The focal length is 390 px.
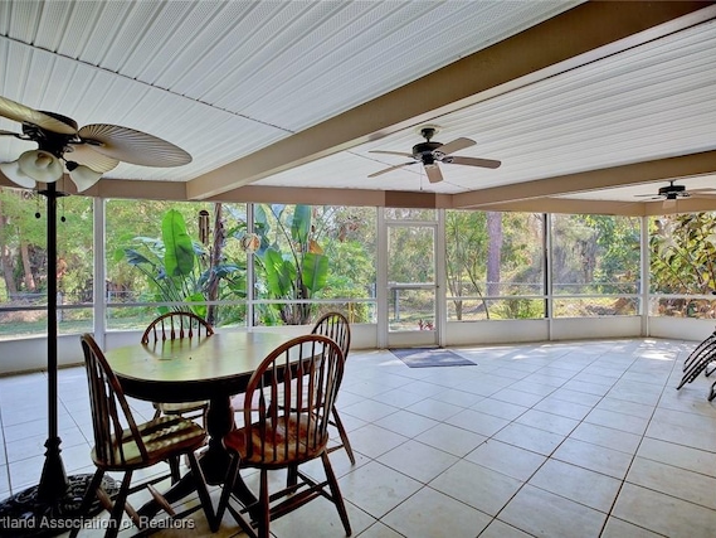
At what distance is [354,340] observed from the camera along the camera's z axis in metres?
6.15

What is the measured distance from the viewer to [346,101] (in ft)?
8.66

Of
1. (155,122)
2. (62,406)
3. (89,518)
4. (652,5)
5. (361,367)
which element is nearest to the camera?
(652,5)

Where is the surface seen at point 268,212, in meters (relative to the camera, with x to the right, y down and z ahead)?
(-1.40, -0.89, 6.19)

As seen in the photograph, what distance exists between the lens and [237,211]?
21.1 ft

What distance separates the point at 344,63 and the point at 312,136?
39.3 inches

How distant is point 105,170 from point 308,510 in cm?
232

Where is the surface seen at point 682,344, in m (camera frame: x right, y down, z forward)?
(5.42, 1.26, 6.37)

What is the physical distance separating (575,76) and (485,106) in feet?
2.00

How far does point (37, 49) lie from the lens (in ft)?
6.82

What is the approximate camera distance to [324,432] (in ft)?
6.52

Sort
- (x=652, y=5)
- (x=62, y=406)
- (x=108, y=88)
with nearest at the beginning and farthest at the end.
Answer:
1. (x=652, y=5)
2. (x=108, y=88)
3. (x=62, y=406)

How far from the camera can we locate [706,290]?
676 cm

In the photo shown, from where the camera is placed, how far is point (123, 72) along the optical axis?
7.54ft

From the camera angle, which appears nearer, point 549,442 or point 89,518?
point 89,518

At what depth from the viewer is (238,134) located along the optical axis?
3323 mm

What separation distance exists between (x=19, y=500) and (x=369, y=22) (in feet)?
10.2

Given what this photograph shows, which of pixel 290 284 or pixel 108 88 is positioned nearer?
pixel 108 88

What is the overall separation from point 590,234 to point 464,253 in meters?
2.65

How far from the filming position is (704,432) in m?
3.05

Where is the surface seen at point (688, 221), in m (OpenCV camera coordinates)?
(5.93, -0.86, 6.82)

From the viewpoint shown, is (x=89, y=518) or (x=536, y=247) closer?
(x=89, y=518)

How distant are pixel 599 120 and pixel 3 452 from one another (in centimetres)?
507
